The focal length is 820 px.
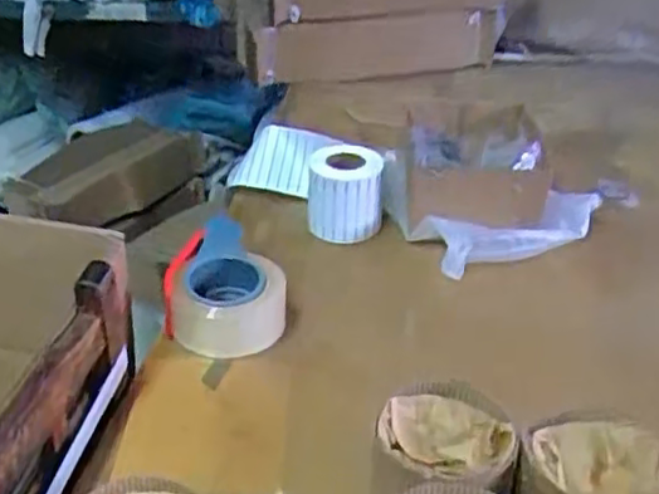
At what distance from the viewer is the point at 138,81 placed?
1.81 metres

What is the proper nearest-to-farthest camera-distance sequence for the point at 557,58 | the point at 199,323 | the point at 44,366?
the point at 44,366
the point at 199,323
the point at 557,58

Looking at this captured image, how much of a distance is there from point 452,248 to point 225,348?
27.5cm

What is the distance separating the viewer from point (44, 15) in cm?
161.6

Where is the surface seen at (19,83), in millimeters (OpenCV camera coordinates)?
(-728, -386, 1882)

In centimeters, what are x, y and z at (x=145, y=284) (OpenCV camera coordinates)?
(-36.0, 7.3, 157.6)

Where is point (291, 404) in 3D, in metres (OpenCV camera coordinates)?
(-0.035, 0.143, 0.743)

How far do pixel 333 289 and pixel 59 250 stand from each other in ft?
1.01

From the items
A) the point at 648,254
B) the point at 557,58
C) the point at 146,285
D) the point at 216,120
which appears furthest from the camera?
the point at 216,120

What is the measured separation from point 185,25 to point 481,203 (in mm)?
846

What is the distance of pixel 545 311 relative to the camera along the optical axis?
3.087 feet

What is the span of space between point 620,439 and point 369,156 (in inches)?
17.60

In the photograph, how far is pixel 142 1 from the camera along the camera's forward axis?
63.99 inches

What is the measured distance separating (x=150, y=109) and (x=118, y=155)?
13.9 cm

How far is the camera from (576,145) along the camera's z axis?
110.9cm

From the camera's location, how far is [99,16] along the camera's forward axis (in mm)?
1647

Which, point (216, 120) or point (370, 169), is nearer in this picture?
point (370, 169)

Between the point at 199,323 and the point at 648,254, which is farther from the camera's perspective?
the point at 648,254

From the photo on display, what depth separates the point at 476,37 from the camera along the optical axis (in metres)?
1.31

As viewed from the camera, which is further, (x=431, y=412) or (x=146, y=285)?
(x=146, y=285)

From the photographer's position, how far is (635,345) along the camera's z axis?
94.7 centimetres

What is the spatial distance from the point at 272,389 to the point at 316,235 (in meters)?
0.24

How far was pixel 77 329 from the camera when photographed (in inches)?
24.74
